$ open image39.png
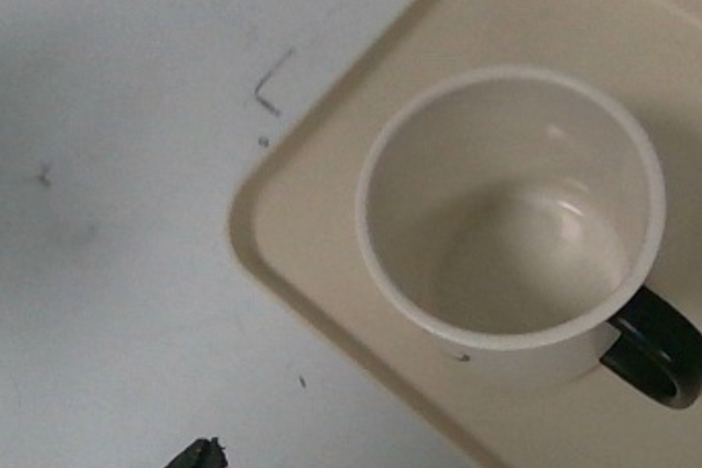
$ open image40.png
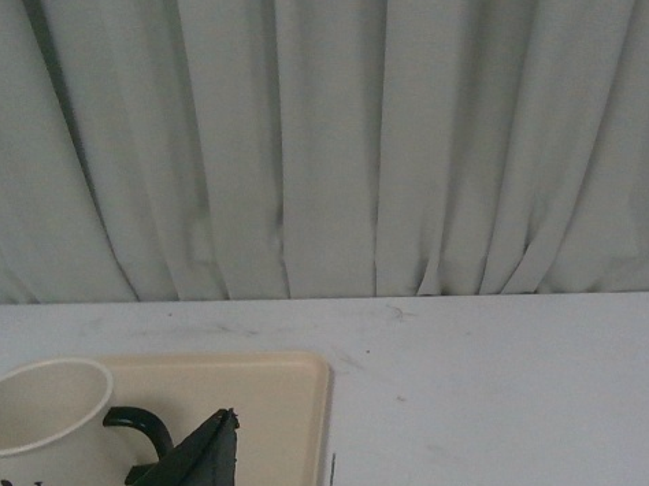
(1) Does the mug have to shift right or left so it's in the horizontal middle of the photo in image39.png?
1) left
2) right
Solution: 1) left
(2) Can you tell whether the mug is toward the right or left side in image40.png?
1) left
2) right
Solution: 1) left
